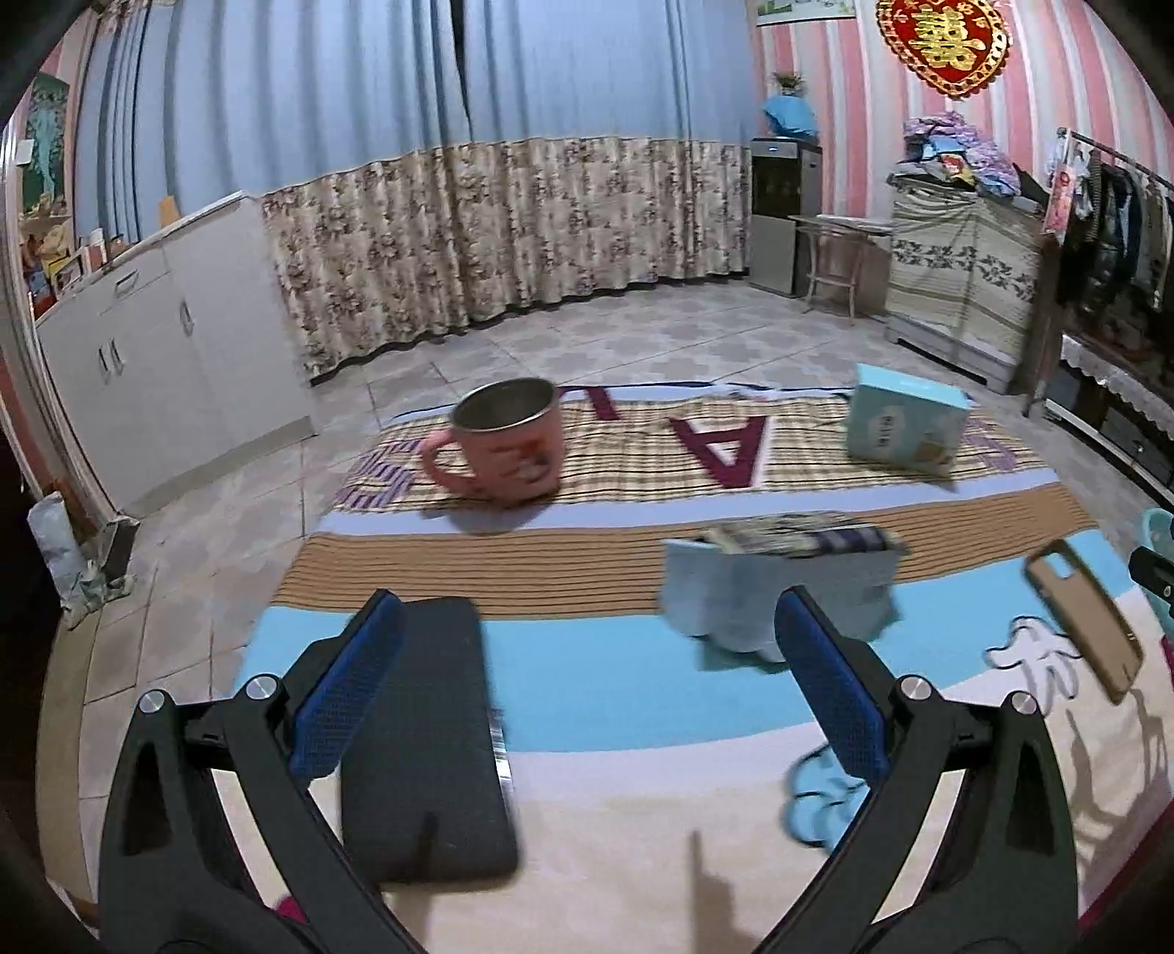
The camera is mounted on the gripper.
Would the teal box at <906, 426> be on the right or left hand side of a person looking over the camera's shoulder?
right
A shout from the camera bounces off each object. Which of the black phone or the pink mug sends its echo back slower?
the pink mug
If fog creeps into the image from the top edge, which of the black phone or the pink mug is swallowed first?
the pink mug
